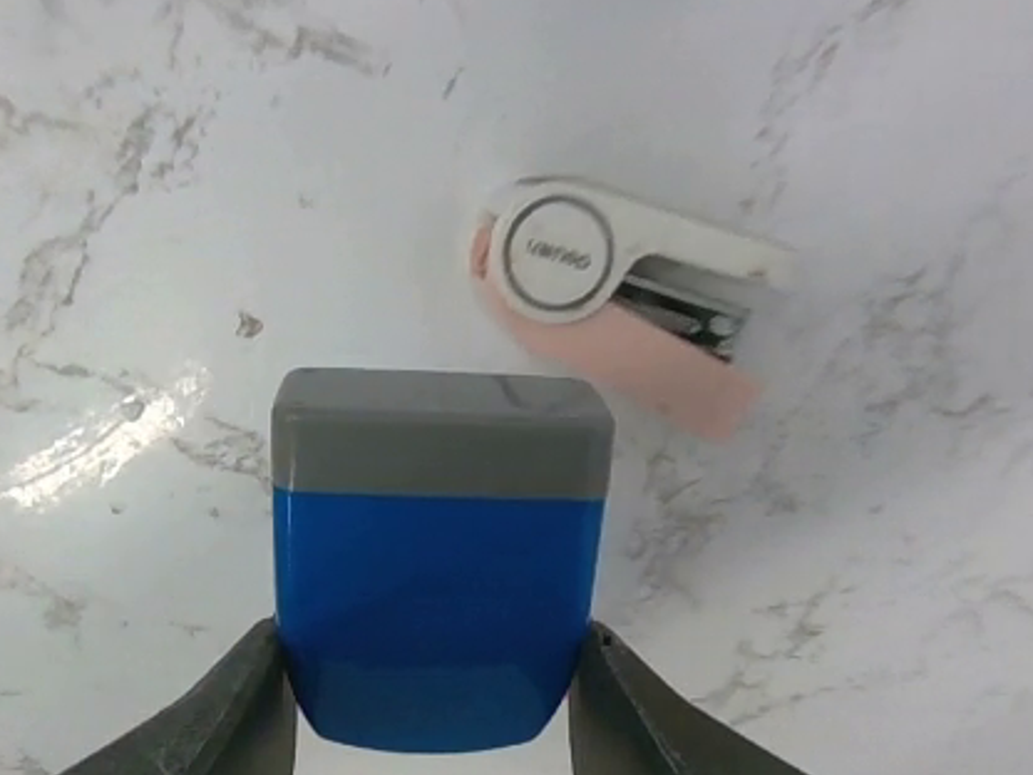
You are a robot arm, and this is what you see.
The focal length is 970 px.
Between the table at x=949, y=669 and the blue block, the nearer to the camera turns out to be the blue block.
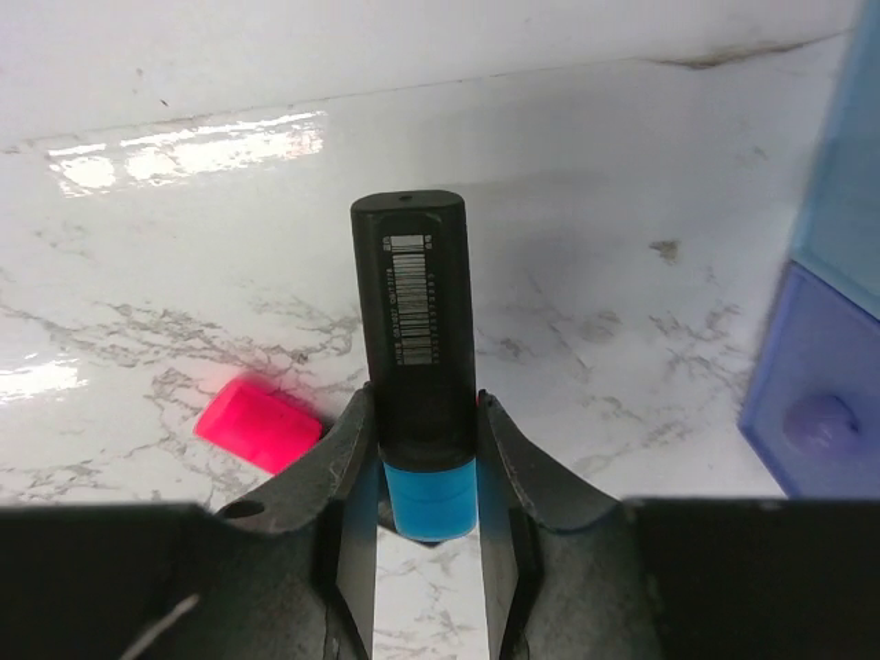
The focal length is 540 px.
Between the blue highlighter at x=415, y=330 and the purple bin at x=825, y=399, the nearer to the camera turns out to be the blue highlighter.
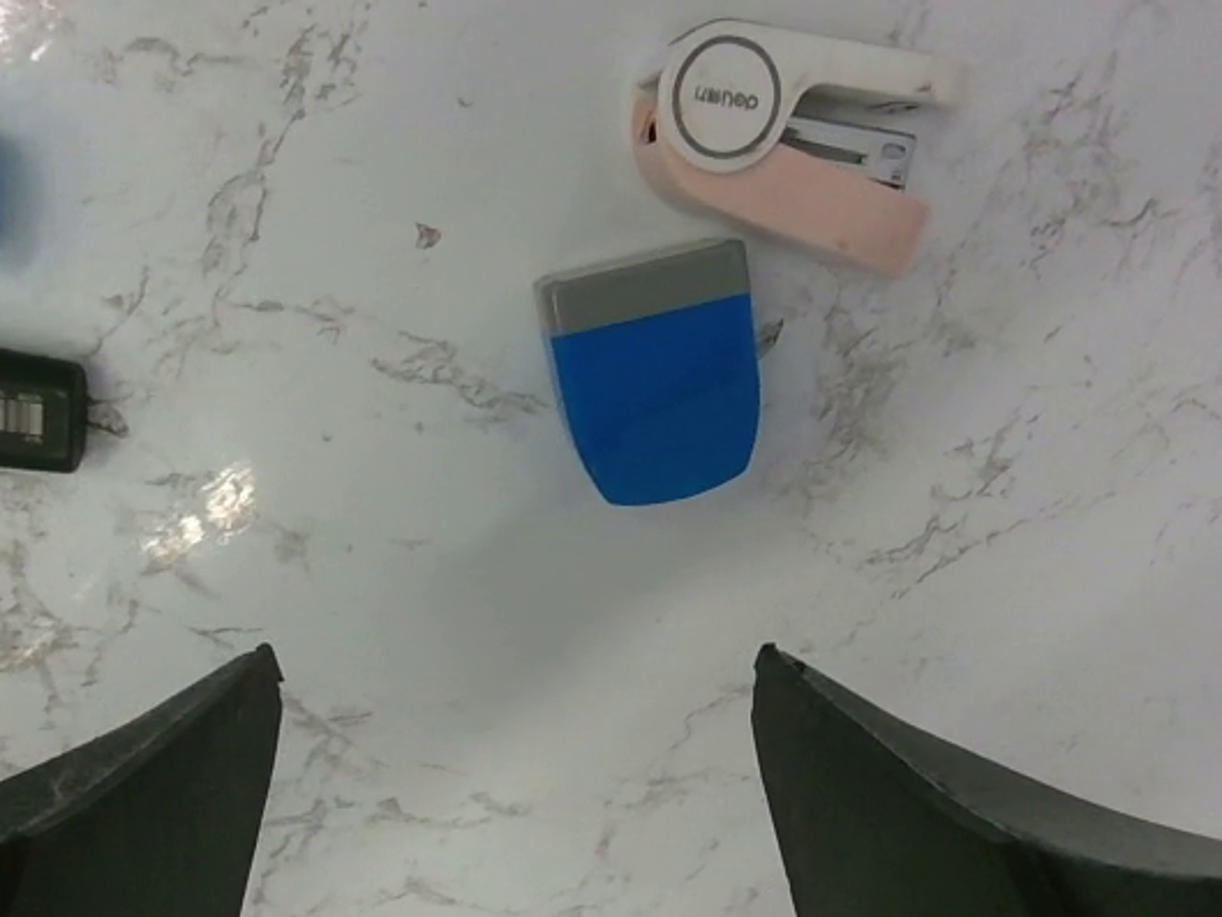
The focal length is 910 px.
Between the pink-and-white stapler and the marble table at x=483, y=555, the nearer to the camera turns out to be the pink-and-white stapler.
